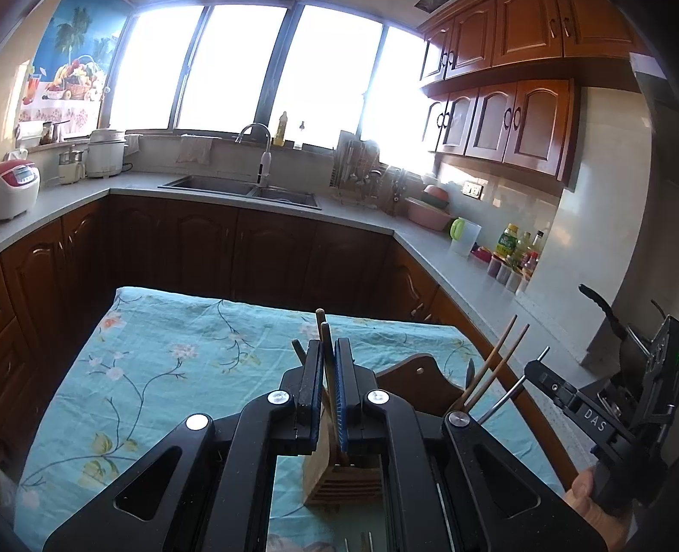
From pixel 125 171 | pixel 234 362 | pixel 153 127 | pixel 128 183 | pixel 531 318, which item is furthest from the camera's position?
pixel 153 127

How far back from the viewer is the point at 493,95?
2.848 feet

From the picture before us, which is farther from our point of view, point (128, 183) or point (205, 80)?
point (205, 80)

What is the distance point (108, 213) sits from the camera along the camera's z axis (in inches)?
35.14

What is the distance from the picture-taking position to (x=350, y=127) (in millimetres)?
1609

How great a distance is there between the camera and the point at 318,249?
119.5 cm

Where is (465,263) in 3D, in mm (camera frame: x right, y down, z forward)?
(535, -52, 1036)

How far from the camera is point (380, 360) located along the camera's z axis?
1.486 feet

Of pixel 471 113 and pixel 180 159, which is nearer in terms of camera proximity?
pixel 471 113

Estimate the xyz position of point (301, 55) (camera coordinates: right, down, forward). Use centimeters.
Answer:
(-22.9, -149.9, 132.6)

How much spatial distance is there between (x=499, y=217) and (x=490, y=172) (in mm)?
255

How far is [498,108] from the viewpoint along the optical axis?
852 mm

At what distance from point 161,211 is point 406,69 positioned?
6.076ft

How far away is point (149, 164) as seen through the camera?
127.3 cm

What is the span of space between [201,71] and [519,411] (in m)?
2.314

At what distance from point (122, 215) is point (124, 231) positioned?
3.30 inches

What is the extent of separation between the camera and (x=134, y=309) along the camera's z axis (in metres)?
0.371

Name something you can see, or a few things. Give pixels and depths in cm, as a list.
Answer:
- wooden utensil holder (340, 483): 16.9 cm
- floral tablecloth (166, 363): 31.1 cm
